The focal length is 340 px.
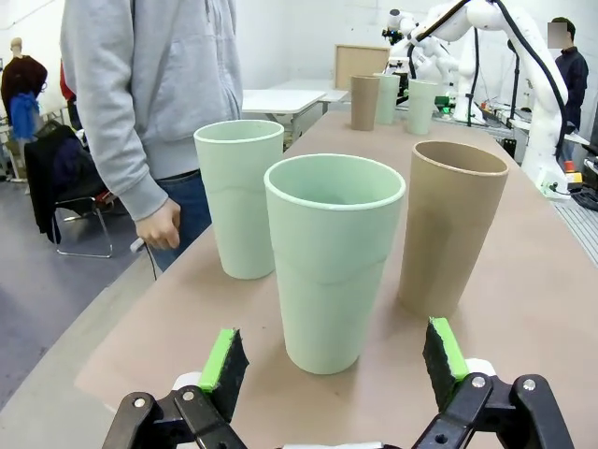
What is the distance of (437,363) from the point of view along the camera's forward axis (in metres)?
0.108

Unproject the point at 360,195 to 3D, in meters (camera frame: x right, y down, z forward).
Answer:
(0.043, -0.025, 0.241)

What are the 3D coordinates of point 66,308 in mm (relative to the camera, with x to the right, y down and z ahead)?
(-1265, 421, 1504)

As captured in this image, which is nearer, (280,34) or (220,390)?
(220,390)

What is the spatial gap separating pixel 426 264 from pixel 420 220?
4.2cm

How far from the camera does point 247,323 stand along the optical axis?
317 mm

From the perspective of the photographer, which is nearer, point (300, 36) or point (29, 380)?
point (29, 380)

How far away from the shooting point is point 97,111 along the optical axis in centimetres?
46.5

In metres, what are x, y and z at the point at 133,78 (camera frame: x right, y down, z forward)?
(-0.302, -0.275, 0.520)

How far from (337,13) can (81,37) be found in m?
3.581

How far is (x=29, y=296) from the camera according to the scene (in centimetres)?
154.0

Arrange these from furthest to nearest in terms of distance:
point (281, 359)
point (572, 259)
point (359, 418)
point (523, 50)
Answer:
point (523, 50), point (572, 259), point (281, 359), point (359, 418)

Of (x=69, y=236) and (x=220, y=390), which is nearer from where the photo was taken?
(x=220, y=390)

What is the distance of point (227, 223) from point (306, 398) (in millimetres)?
177

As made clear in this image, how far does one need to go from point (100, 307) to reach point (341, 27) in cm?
351.5

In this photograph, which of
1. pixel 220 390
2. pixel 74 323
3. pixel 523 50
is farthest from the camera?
pixel 74 323

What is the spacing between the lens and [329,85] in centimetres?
280.3

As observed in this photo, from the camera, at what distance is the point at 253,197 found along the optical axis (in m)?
0.314

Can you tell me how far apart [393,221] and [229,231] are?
0.617ft

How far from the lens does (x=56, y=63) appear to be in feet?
10.448

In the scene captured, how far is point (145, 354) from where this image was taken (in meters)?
0.276

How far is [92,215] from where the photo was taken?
2.367 metres

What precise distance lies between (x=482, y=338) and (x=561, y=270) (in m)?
0.208
